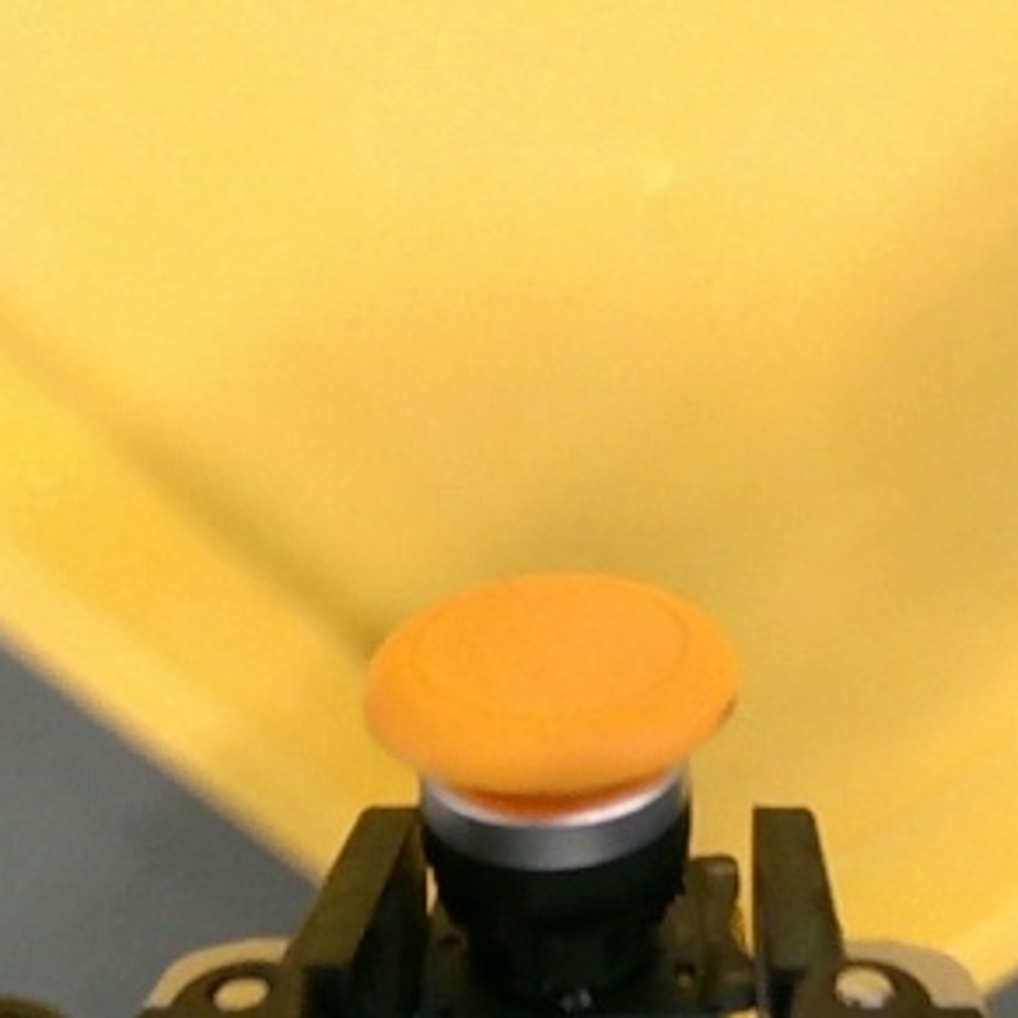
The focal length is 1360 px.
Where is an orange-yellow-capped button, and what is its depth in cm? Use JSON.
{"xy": [561, 683], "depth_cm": 13.3}
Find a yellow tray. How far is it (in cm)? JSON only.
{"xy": [974, 131], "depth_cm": 23.1}
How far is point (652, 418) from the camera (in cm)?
25.1
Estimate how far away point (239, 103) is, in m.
0.226
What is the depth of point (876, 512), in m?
0.260
